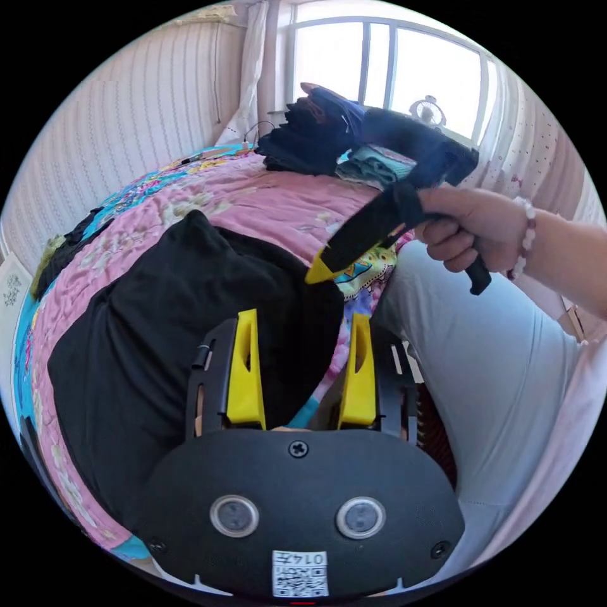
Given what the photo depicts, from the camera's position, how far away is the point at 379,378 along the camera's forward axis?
75 millimetres

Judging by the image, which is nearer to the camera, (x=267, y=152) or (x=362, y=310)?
(x=362, y=310)

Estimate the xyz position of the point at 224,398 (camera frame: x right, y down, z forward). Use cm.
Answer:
(-3.5, 3.8, 6.4)

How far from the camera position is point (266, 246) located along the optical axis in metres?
0.274

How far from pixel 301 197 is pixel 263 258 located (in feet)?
0.805

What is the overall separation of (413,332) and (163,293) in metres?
0.386

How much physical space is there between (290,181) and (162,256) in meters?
0.426

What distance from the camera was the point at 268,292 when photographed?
0.230 m

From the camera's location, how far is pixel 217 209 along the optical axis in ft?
1.190

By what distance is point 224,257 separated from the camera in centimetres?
25.9

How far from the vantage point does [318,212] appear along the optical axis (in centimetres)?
35.0

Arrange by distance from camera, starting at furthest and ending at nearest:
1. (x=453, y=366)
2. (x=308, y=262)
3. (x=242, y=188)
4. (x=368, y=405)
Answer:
(x=242, y=188), (x=308, y=262), (x=453, y=366), (x=368, y=405)

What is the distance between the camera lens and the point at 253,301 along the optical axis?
22.0 centimetres

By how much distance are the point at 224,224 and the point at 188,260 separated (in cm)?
11.8

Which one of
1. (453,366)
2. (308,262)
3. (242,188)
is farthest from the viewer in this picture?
(242,188)

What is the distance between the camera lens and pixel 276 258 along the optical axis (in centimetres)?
26.0

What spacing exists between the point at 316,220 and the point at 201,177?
612 mm

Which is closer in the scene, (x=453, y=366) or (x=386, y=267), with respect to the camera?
(x=453, y=366)

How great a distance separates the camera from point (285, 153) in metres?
0.492

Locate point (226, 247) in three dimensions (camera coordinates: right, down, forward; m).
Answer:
(-0.132, -0.098, 0.260)

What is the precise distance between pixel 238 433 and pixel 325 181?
2.053 ft

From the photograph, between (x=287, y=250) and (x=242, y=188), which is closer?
(x=287, y=250)

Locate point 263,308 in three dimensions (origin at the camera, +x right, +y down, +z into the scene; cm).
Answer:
(-5.4, 0.1, 21.7)
